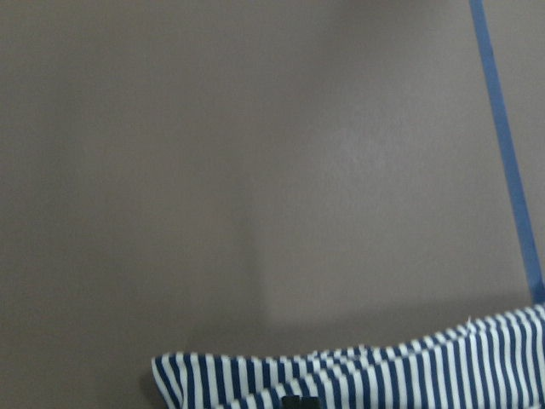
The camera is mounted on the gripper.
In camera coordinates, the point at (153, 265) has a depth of 19.3 centimeters.
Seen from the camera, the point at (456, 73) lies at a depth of 25.6 centimeters.
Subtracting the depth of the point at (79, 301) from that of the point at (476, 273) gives 3.1 centimeters.
